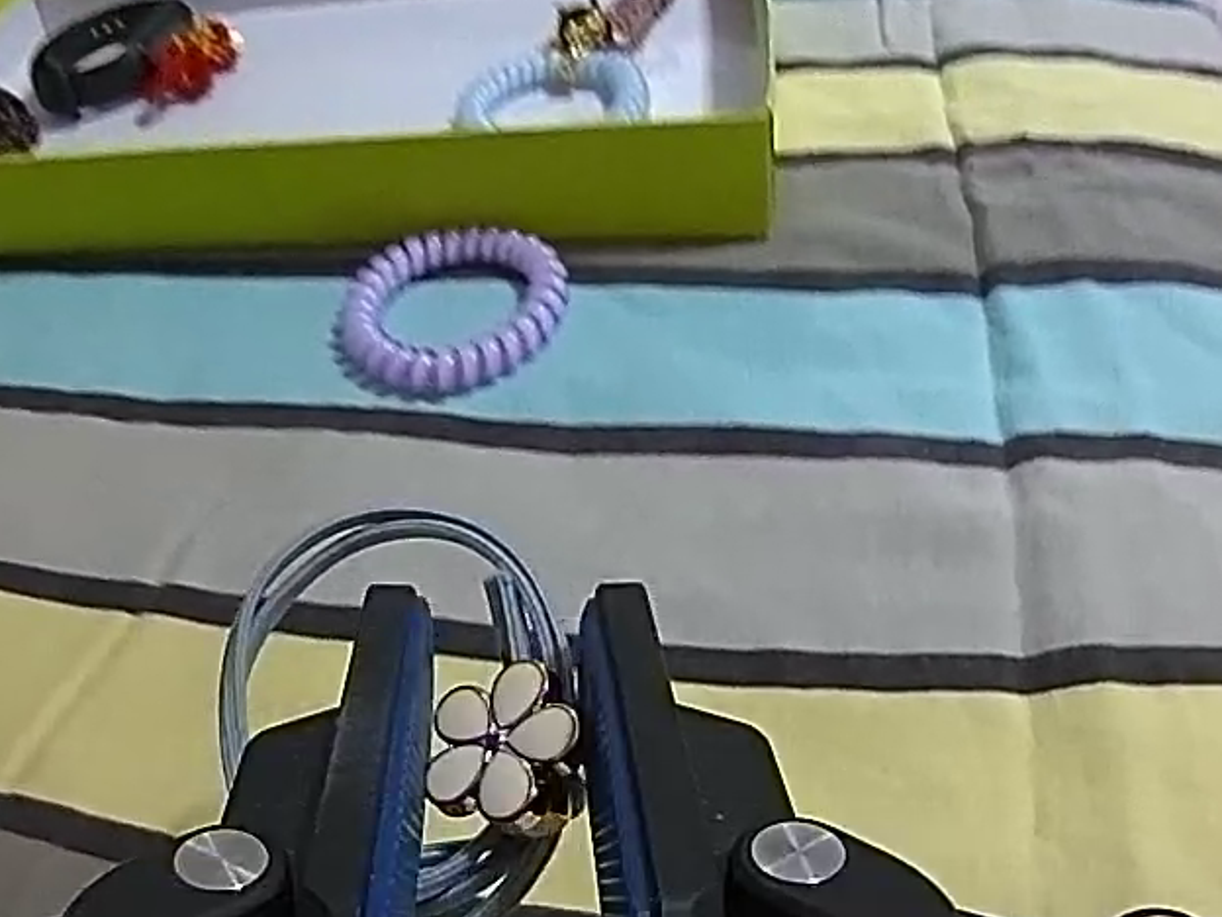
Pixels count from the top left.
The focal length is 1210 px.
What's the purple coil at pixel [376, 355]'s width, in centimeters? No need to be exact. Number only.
5
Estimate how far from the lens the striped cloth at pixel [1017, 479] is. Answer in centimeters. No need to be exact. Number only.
21
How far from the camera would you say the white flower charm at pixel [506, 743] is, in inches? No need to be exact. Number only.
4
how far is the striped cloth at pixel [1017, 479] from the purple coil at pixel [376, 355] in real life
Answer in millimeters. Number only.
136
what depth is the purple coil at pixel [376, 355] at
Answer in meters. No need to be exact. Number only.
0.26
